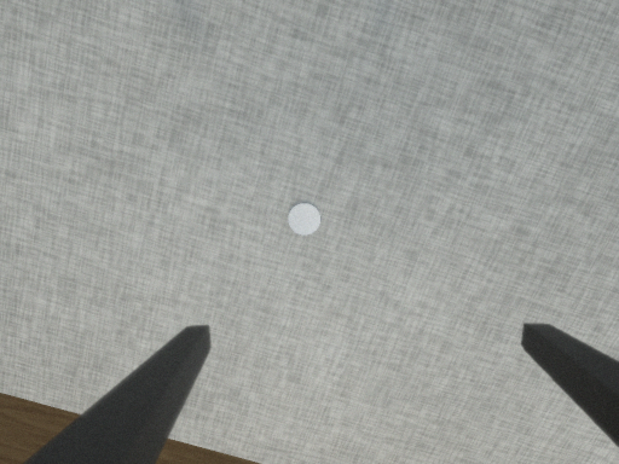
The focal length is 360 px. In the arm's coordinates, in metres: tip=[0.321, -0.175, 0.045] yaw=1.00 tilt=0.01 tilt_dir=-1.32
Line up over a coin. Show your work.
Coin: pixel (304, 219)
Spot straight below the gripper: (338, 228)
Error right in the image ≈ -0.019 m
Error up in the image ≈ 0.006 m
Image right, in the arm's axes = (cos(yaw), sin(yaw)) = (cos(1.00), sin(1.00)) = (0.540, 0.841)
Image up, in the arm's axes = (-sin(yaw), cos(yaw)) = (-0.841, 0.540)
Move = error right · image right + error up · image up = -0.019 · (0.540, 0.841) + 0.006 · (-0.841, 0.540) = (-0.015, -0.013) m
Target = tip + move = (0.321, -0.175) + (-0.015, -0.013) = (0.306, -0.188) m
Distance to move = √((-0.015)² + (-0.013)²) = 0.01985 m
Already lined up (within 0.02 m)? 0.01985 < 0.02, so yes
